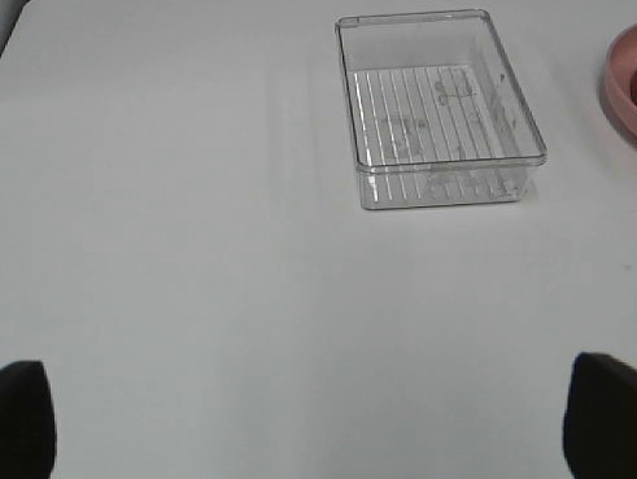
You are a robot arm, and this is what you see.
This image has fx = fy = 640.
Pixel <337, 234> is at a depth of 46.2 centimeters.
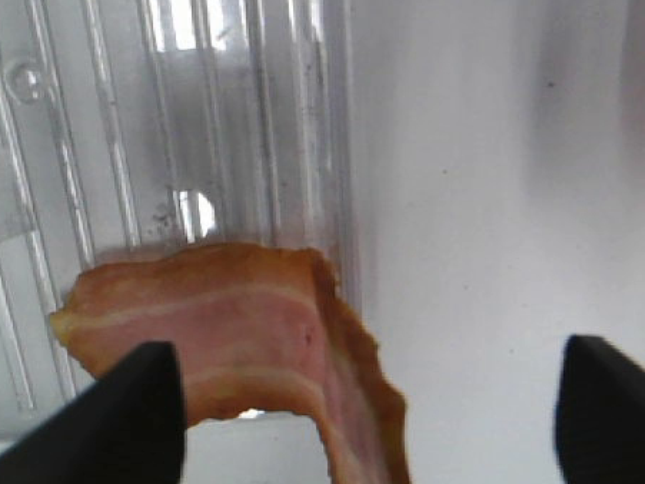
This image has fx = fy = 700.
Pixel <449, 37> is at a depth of 15.4 centimeters.
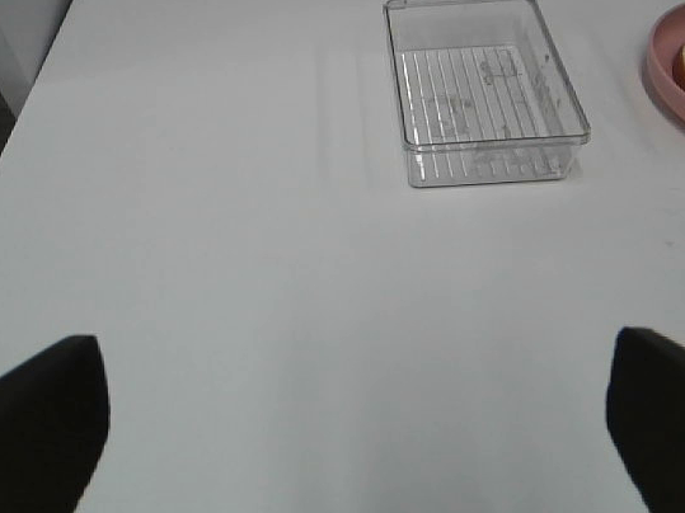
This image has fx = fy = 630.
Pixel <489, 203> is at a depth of 46.0 centimeters.
